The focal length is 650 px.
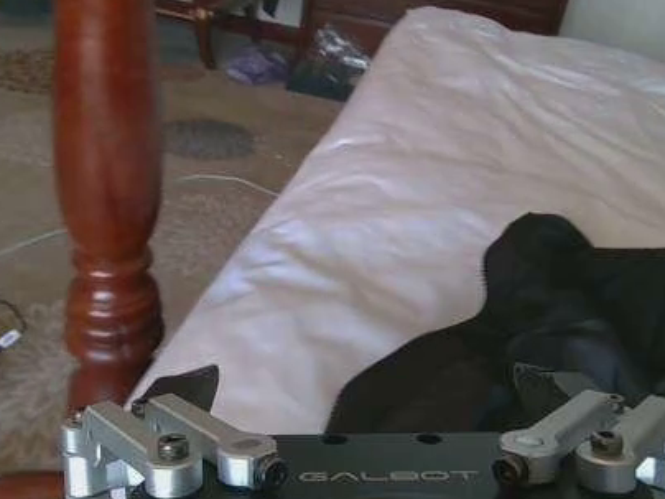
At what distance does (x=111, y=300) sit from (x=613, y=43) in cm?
323.4

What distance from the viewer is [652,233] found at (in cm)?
64.1

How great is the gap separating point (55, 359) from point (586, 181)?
1013 millimetres

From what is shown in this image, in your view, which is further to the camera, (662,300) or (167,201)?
(167,201)

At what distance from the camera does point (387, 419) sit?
1.026 feet

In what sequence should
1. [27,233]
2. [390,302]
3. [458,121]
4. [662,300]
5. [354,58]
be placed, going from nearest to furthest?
[662,300]
[390,302]
[458,121]
[27,233]
[354,58]

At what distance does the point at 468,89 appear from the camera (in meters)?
1.014

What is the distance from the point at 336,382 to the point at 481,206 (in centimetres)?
29.6

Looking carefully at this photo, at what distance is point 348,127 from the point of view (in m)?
0.816

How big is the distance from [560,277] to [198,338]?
23.9cm

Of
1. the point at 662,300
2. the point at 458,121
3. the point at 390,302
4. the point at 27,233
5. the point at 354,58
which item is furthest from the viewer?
the point at 354,58

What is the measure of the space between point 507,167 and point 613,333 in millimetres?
422

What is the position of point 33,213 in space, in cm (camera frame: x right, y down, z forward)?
(-77.6, -9.5, 168.2)

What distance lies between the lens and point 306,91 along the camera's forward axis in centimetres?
285.4

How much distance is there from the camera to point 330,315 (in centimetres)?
45.4

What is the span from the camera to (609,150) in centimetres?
85.9

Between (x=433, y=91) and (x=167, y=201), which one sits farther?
(x=167, y=201)

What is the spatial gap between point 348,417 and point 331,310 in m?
0.136

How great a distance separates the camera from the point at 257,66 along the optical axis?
9.394ft

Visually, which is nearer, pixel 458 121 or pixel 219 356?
pixel 219 356

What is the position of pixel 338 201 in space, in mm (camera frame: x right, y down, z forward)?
(6, -45, 616)

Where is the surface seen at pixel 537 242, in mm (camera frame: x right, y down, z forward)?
(138, -5, 435)

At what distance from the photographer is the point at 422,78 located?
3.380 ft
